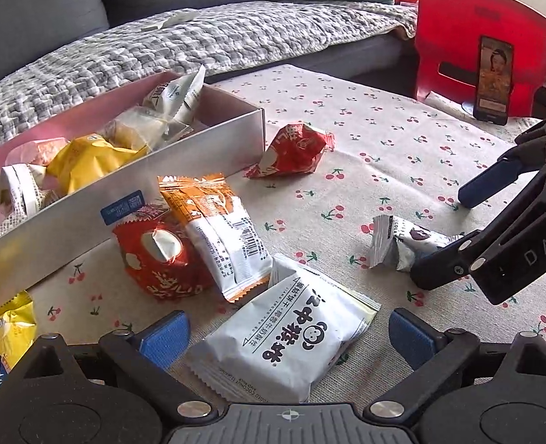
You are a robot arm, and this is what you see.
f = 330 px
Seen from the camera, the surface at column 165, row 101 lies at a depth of 275 mm.
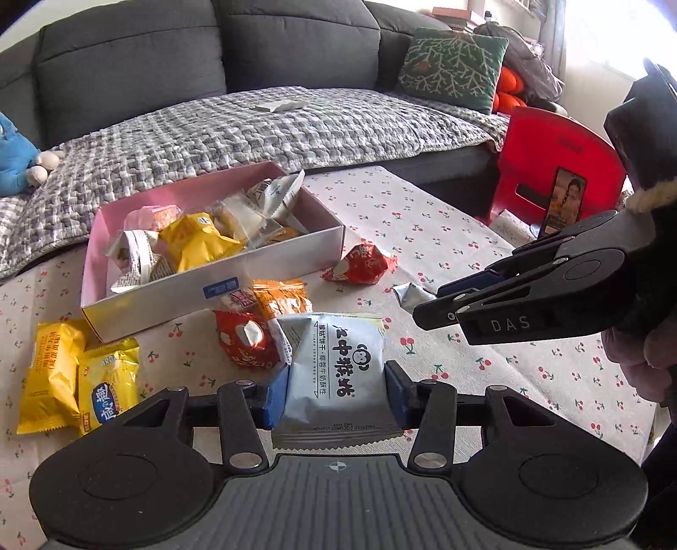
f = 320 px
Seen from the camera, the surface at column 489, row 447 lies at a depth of 60 mm.
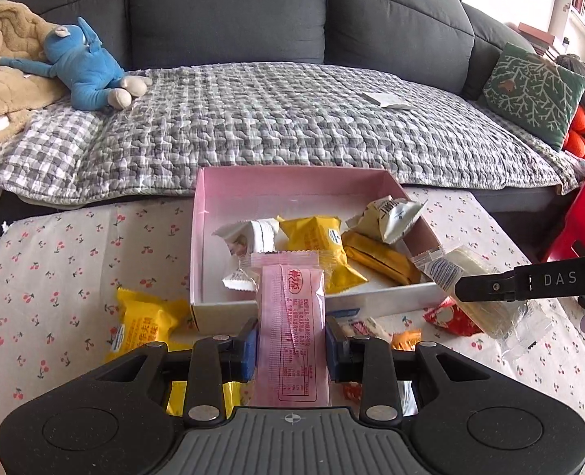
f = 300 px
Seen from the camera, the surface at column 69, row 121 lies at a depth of 416 mm.
